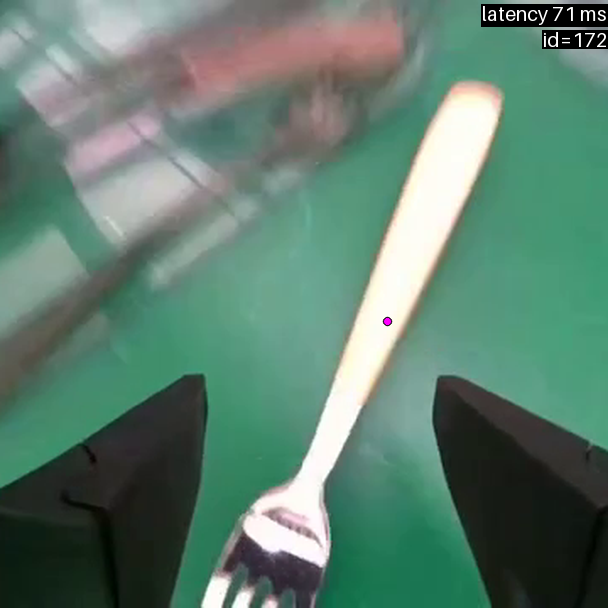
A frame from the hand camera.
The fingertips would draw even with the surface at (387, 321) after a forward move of 5.1 centimeters.
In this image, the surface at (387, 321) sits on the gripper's right.
